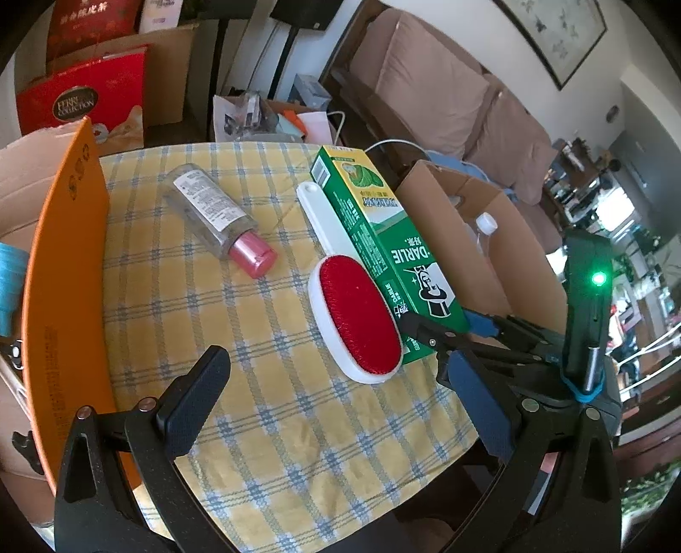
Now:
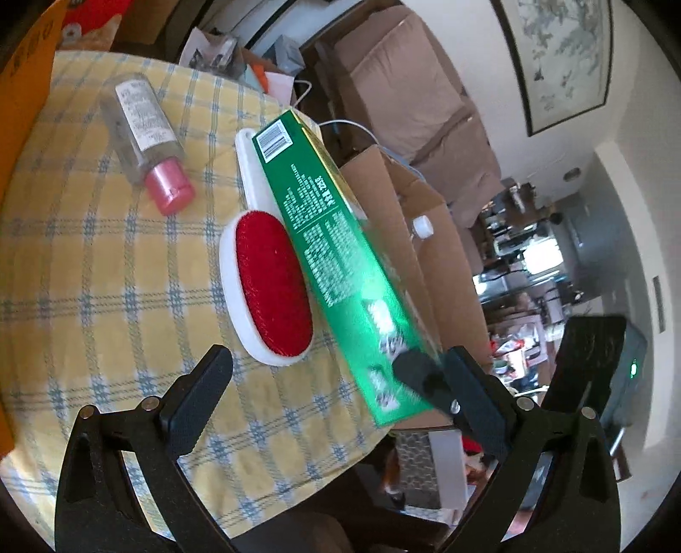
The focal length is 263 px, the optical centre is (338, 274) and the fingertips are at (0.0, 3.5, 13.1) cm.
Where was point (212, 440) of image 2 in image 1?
[326, 453]
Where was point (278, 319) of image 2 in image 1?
[369, 344]
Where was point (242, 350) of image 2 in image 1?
[343, 375]
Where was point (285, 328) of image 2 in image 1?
[376, 350]
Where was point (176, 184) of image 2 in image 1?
[259, 252]
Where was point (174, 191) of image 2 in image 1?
[259, 258]
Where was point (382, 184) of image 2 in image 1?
[436, 196]
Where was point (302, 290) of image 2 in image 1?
[386, 314]
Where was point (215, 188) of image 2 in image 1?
[291, 243]
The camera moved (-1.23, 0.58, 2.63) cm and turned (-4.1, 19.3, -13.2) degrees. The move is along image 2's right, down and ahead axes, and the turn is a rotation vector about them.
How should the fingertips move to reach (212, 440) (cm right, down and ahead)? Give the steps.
In image 1: (326, 453)
Lens distortion: too large to triangulate
Depth ≈ 11.8 cm
Right of the camera ≈ -7.3 cm
Down from the camera ≈ 9.8 cm
Offset = (right, down, depth) - fingertips = (-7.3, 9.8, 11.8) - (0.0, 3.5, 13.1) = (-7.3, 6.3, -1.3) cm
If I closed now, would that point be between the fingertips? no
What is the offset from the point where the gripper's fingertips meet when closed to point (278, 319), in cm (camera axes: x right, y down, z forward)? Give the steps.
In image 1: (369, 344)
Lens distortion: too large to triangulate
Depth ≈ 15.8 cm
Right of the camera = (x - centre x) * depth / focal length = (278 - 338) * 15.8 / 263 = -3.6 cm
Down from the camera = (y - centre y) * depth / focal length = (319 - 274) * 15.8 / 263 = 2.7 cm
Offset = (right, down, depth) - fingertips = (-3.6, 2.7, 15.8) - (0.0, 3.5, 13.1) = (-3.6, -0.8, 2.7) cm
If I closed now, would that point be between the fingertips? no
